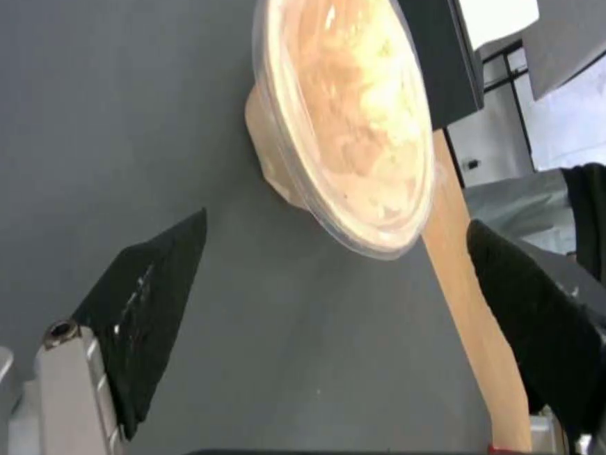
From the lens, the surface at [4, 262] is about 11.4 cm away.
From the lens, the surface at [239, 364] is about 17.9 cm away.
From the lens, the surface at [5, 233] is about 11.5 cm away.
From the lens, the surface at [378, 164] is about 26.6 cm away.
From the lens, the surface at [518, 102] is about 230.7 cm away.
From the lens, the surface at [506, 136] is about 255.4 cm away.
